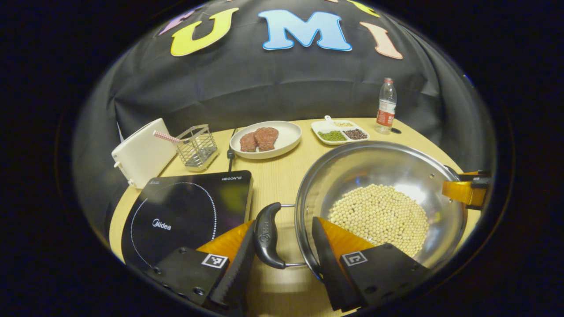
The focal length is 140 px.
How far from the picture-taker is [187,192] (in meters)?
0.209

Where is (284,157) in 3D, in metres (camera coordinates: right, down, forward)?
(0.008, -0.011, 0.363)

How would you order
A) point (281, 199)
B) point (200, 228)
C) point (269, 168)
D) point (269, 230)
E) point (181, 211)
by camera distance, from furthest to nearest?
point (269, 168), point (281, 199), point (181, 211), point (200, 228), point (269, 230)

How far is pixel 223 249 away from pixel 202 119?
0.624 m

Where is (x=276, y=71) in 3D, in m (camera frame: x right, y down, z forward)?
(-0.021, -0.388, 0.432)

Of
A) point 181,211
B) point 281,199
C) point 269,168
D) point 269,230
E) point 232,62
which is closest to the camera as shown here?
point 269,230

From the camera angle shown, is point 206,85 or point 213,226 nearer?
point 213,226

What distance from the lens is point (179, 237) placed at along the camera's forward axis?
12.9 cm

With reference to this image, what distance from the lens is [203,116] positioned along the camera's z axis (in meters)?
0.528

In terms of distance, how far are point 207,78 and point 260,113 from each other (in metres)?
0.296

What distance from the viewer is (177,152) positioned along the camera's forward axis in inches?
12.50

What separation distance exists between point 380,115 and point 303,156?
1.119 ft

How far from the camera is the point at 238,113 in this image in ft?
1.777

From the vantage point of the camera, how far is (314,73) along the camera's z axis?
1.438ft

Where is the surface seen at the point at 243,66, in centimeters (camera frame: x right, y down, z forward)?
(-14.7, -41.2, 41.0)

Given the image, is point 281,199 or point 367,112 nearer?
point 281,199

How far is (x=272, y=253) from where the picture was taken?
0.099 meters

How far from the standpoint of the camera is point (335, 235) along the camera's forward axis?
0.100 m

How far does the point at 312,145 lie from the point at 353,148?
7.42 inches

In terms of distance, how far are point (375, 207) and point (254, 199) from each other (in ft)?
0.719

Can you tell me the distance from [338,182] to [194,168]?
36.7cm

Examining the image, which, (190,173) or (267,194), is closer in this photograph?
(267,194)

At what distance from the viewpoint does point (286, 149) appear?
353 mm
